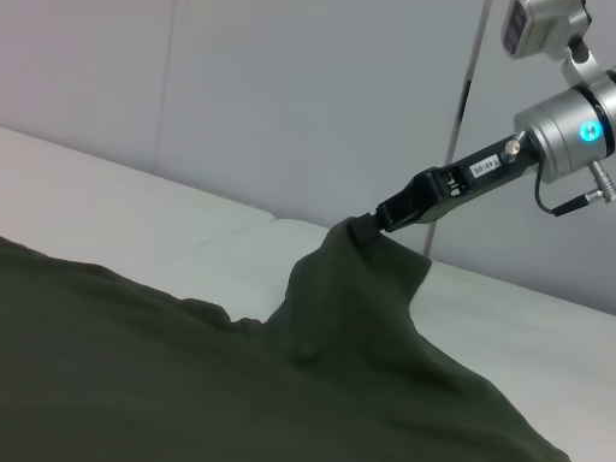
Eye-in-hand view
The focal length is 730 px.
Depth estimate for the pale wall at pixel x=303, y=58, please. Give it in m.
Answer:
0.866 m
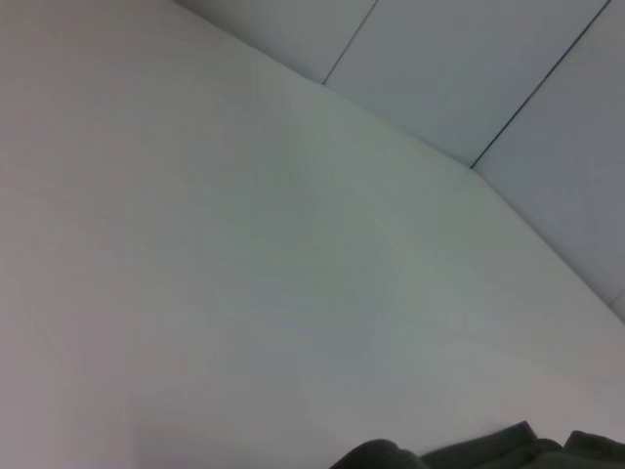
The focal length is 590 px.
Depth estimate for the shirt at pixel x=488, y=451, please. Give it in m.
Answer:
0.348 m
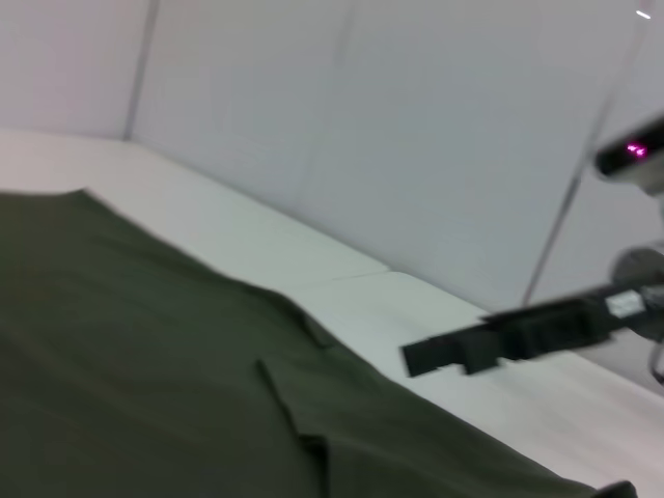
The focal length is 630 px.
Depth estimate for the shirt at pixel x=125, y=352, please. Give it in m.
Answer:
0.440 m
